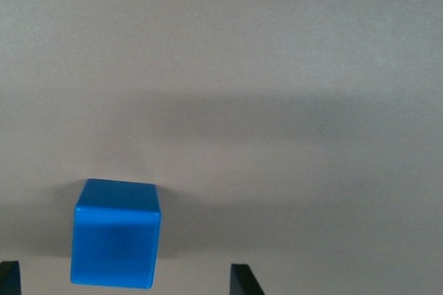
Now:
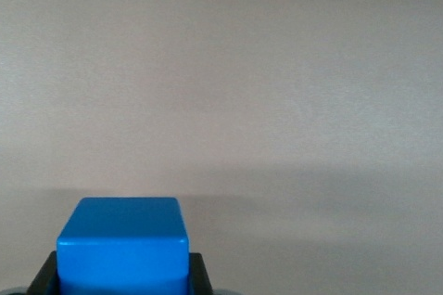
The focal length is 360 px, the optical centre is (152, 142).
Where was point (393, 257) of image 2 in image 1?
[294, 188]
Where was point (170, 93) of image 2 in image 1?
[53, 21]
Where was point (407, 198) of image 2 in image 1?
[310, 128]
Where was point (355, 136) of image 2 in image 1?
[258, 65]
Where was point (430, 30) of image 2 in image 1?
out of view
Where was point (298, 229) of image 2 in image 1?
[200, 165]
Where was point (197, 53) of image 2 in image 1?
out of view
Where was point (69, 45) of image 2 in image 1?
out of view
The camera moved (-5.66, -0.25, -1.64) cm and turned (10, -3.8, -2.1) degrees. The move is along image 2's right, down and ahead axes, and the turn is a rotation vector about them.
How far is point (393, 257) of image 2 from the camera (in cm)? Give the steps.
Match in image 1: (294, 188)
Lens distortion: small
With the camera's turn undone = (294, 188) rotated by (-10, 3.8, 2.1) degrees = (326, 263)
Disparity in x = 326 − 393 = -67 px
Pixels from centre = 326 − 152 = 174 px
Depth = (focal length × move right − pixels from centre × move ahead) / disparity = (360 × (-5.66) − 174 × (-1.64)) / (-67) = (-2037.6 − (-285.36)) / (-67) = -1752.24 / (-67) = 26.2 cm
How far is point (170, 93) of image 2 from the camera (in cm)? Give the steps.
Match in image 1: (53, 21)
Lens distortion: small
With the camera's turn undone = (53, 21) rotated by (-10, 3.8, 2.1) degrees = (85, 86)
Disparity in x = 85 − 170 = -85 px
Pixels from centre = 85 − 152 = -67 px
Depth = (focal length × move right − pixels from centre × move ahead) / disparity = (360 × (-5.66) − (-67) × (-1.64)) / (-85) = (-2037.6 − 109.88) / (-85) = -2147.48 / (-85) = 25.3 cm
